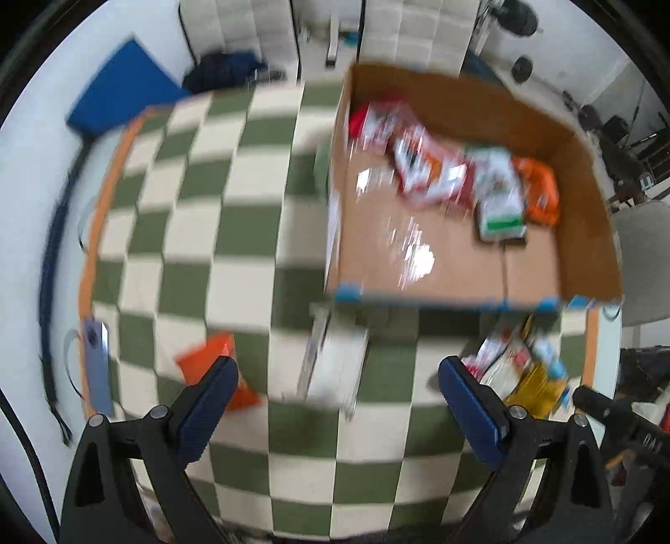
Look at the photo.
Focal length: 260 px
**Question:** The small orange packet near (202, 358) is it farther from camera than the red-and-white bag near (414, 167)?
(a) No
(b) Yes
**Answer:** (a) No

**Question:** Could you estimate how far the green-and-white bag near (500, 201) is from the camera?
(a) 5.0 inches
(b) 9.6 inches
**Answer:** (b) 9.6 inches

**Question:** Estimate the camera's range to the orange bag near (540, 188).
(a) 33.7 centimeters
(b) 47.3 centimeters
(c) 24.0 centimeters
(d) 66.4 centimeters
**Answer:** (c) 24.0 centimeters

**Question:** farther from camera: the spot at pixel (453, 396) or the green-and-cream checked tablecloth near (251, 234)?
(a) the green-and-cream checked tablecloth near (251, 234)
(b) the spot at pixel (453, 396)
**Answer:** (a) the green-and-cream checked tablecloth near (251, 234)

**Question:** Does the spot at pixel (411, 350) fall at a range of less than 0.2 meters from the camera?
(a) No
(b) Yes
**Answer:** (a) No

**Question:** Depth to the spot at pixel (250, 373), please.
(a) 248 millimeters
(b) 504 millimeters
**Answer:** (a) 248 millimeters

